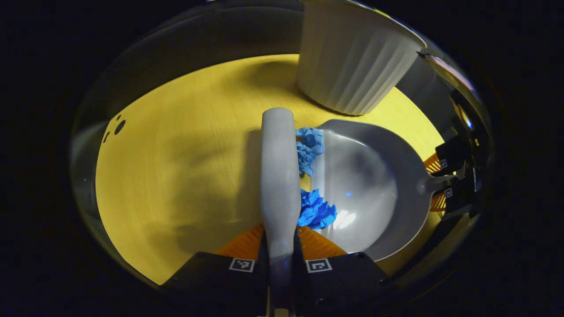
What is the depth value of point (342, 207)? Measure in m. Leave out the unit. 0.17
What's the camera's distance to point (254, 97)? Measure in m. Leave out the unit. 0.27
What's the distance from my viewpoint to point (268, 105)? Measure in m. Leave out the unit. 0.26
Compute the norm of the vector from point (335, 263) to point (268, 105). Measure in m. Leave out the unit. 0.28
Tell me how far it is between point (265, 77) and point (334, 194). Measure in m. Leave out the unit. 0.34
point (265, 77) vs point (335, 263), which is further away point (265, 77)
